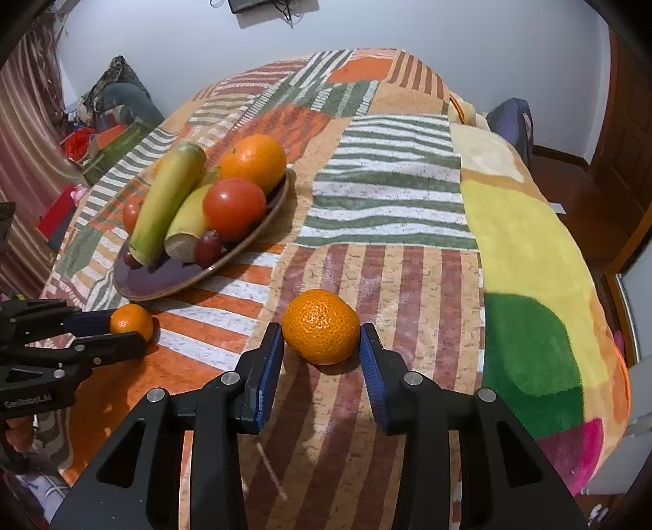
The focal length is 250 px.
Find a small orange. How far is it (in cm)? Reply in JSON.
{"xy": [320, 326], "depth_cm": 10.7}
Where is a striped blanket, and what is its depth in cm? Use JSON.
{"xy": [395, 203], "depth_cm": 19.1}
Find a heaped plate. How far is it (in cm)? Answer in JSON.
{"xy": [159, 280], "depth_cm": 18.2}
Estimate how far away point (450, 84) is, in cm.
92.7
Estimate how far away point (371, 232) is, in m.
0.175
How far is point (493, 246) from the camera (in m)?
0.148
